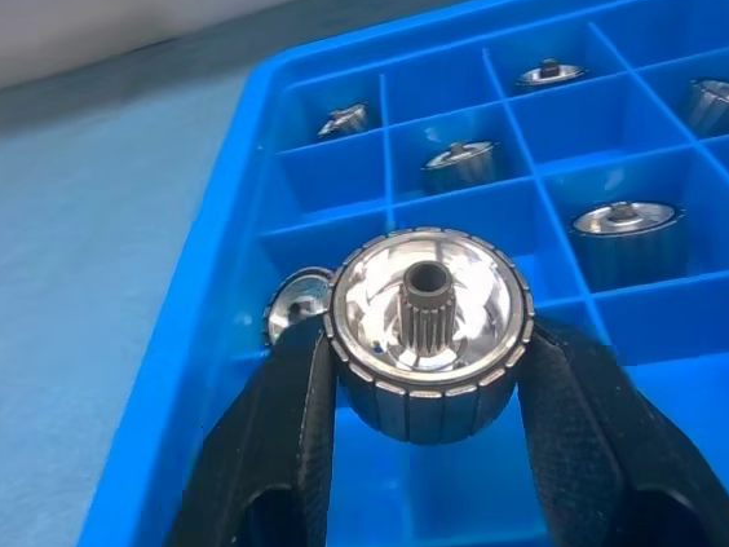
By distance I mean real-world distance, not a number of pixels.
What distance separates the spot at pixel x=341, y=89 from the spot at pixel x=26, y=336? 19.8 cm
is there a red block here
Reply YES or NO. NO
